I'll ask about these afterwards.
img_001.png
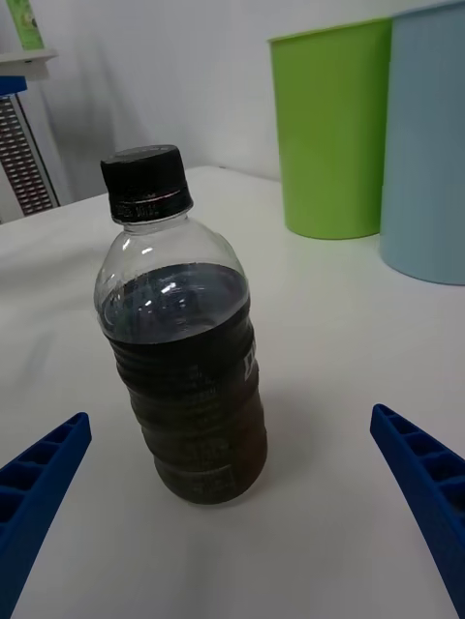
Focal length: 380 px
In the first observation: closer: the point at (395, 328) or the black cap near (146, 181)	black cap near (146, 181)
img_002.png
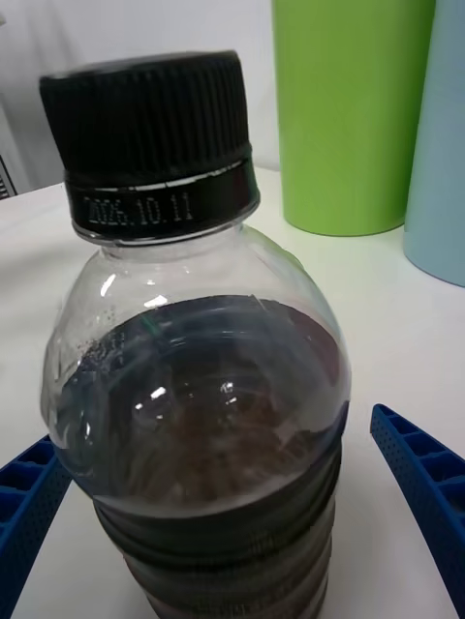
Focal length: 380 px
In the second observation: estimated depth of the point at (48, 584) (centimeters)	17
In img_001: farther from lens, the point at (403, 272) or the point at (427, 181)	point at (403, 272)
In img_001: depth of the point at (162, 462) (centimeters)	20
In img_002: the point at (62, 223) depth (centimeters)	55
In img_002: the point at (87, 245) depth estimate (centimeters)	47
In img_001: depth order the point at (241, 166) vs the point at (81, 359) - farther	point at (241, 166)
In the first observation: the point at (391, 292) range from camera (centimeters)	37
